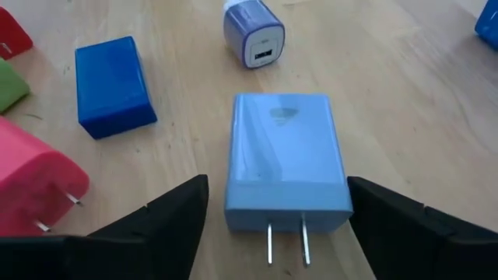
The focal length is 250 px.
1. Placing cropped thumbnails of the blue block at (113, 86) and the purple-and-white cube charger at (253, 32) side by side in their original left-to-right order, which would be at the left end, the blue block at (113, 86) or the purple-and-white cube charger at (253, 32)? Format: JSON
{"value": "the blue block"}
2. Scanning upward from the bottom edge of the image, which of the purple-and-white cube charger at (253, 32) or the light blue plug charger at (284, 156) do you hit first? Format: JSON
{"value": "the light blue plug charger"}
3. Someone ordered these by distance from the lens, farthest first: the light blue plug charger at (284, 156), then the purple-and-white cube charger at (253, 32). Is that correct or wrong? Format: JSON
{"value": "wrong"}
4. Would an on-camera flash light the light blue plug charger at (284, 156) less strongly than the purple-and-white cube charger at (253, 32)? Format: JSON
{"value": "no"}
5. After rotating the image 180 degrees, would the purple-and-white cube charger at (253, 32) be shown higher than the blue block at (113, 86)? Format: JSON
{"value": "no"}
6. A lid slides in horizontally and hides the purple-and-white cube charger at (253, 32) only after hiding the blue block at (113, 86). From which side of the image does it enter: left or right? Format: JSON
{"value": "left"}
